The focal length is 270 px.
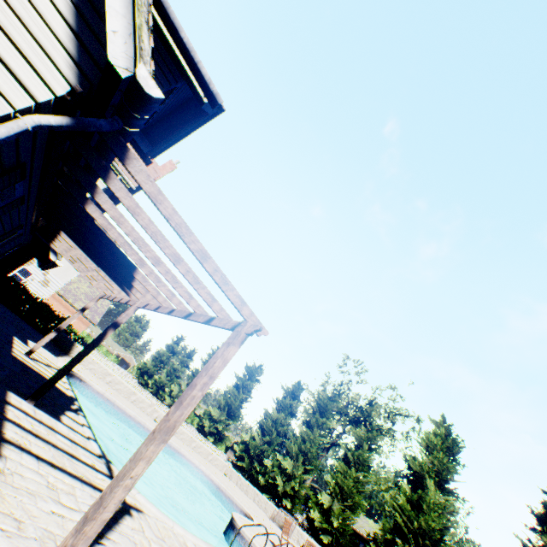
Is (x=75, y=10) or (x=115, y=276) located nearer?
(x=75, y=10)

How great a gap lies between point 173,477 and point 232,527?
30.2 feet

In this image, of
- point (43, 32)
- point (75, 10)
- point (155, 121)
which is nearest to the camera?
point (43, 32)

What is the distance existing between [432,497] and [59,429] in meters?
24.8

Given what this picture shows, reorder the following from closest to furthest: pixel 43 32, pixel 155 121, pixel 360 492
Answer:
pixel 43 32 → pixel 155 121 → pixel 360 492

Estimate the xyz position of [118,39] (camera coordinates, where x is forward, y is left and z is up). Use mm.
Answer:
(2283, 1295, 1951)

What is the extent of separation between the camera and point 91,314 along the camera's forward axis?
4384cm

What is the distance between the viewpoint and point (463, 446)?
69.5 ft

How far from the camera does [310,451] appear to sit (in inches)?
1033

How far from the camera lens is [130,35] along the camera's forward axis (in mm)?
2348

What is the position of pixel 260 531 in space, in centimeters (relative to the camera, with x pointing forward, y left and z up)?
(1295, 63, -1220)

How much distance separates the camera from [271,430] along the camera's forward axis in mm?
30328

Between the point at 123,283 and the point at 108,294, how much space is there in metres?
4.05

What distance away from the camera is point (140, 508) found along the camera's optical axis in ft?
17.5

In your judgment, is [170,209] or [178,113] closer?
[170,209]

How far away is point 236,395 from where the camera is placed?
34250 mm

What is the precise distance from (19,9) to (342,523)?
2902cm

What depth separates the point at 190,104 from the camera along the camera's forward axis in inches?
251

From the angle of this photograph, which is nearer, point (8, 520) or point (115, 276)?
point (8, 520)

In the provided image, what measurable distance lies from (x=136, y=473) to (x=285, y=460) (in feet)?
90.0

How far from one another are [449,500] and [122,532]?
25.6 metres

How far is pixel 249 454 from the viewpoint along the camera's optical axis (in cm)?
2895

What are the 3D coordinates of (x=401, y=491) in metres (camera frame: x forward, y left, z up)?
(20.41, -9.53, -16.29)
